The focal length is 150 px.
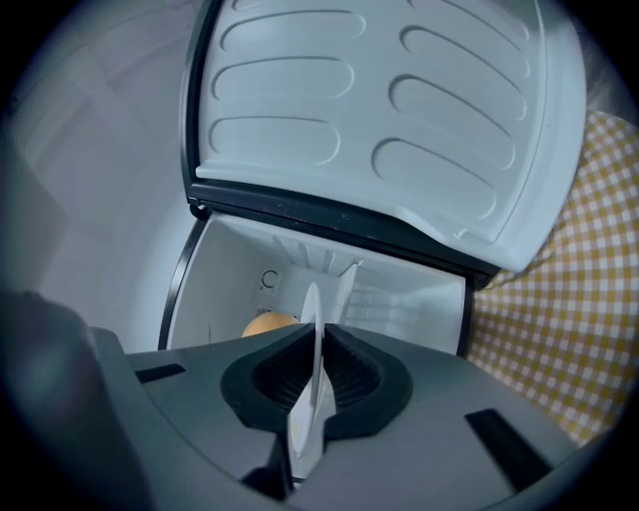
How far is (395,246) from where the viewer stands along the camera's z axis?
0.505 feet

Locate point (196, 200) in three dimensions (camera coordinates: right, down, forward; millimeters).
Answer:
(-172, -71, 168)

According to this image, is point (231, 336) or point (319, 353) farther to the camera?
point (231, 336)

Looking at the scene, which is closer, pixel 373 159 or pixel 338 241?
pixel 373 159

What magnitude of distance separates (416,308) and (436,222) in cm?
24.2

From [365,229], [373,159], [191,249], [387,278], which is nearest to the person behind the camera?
[373,159]

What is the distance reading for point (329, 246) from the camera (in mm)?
201

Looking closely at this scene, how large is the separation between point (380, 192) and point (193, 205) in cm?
25.0

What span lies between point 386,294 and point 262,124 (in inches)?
16.89

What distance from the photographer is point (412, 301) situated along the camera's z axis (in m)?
0.304

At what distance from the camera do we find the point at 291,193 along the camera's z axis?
146mm

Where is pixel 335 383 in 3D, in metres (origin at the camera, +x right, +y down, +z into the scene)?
(0.011, 0.091, 0.084)

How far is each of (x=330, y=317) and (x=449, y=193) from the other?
0.346 metres

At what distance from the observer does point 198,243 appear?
0.196 metres

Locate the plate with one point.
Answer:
[312, 399]

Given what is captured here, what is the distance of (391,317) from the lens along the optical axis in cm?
35.6

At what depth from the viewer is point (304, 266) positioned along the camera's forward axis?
381mm

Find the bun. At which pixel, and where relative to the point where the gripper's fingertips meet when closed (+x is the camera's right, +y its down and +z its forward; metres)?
(265, 324), offset (-0.040, 0.009, 0.010)

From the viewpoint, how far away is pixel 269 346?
6.6 centimetres
